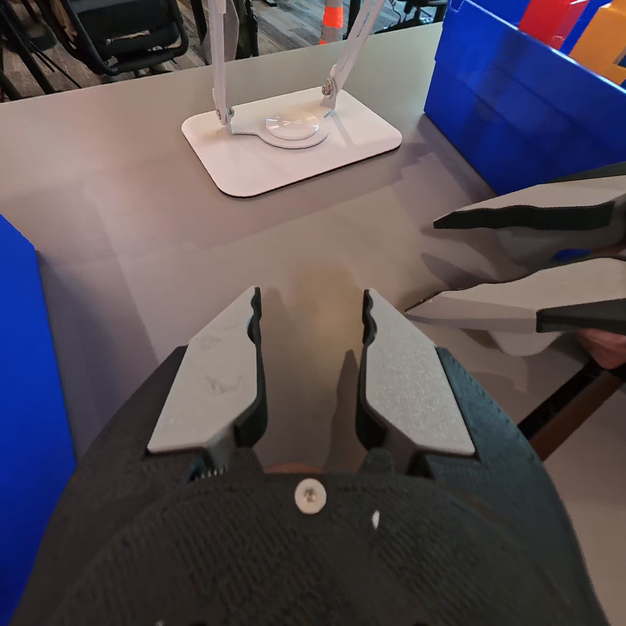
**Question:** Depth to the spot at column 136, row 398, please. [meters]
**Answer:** 0.073 m

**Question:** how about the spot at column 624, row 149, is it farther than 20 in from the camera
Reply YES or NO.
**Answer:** NO

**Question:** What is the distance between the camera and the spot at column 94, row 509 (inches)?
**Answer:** 2.0 in

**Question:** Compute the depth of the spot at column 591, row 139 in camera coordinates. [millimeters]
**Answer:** 180 mm

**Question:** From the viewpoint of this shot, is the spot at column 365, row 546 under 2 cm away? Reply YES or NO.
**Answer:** NO

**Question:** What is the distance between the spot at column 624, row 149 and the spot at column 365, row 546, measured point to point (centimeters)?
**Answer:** 26.3 cm

